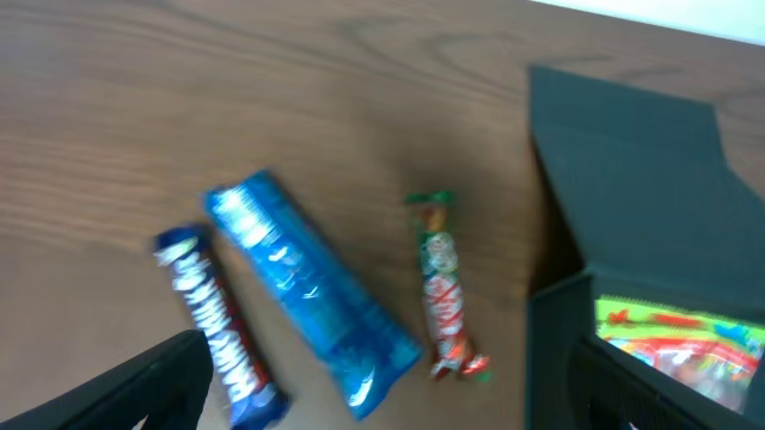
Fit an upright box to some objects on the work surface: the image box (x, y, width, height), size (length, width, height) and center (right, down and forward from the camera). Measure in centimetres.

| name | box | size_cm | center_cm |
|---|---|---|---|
| blue foil snack bar | [204, 171, 217, 248] | [16.8, 5.4, 4.4] | [-4.8, 4.6, 26.0] |

